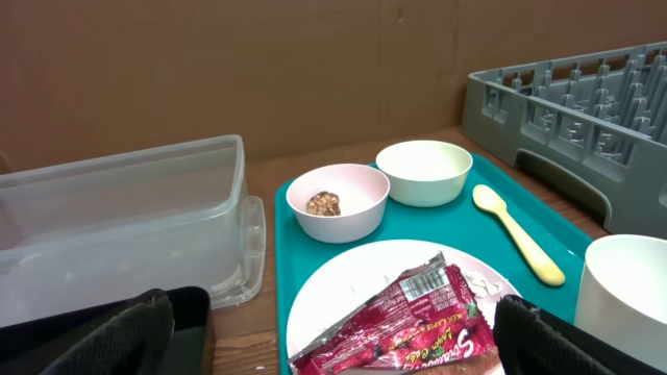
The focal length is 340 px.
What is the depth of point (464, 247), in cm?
34.3
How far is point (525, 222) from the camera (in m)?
0.368
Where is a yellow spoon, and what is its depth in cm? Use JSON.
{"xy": [487, 199], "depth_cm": 39.4}
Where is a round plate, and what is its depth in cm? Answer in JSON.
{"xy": [357, 274], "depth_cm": 30.9}
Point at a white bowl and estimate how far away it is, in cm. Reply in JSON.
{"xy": [424, 166], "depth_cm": 47.5}
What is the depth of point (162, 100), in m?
0.537
